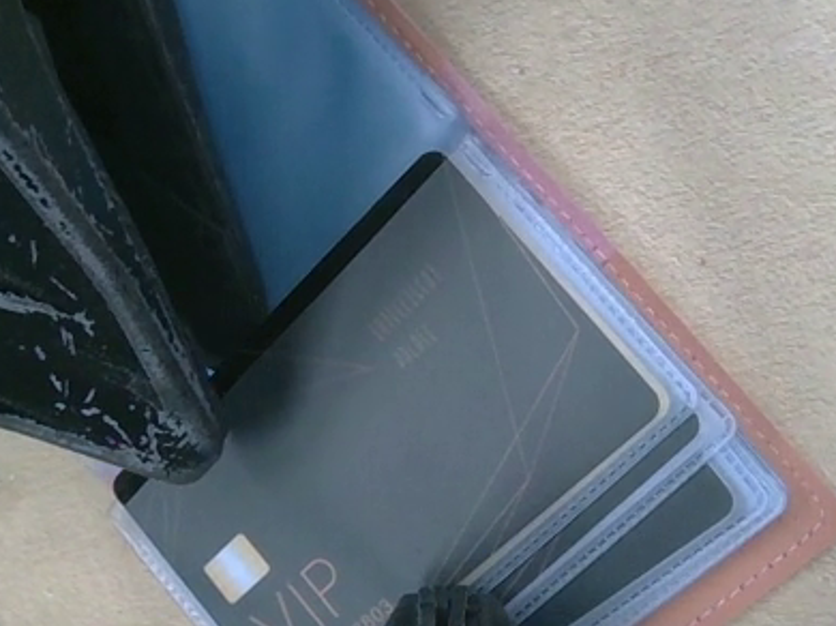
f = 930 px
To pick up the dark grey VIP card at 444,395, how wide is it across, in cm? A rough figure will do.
5 centimeters or so.
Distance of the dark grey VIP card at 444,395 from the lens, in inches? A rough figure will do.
Its depth is about 6 inches.
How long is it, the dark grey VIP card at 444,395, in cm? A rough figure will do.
Looks like 9 centimeters.
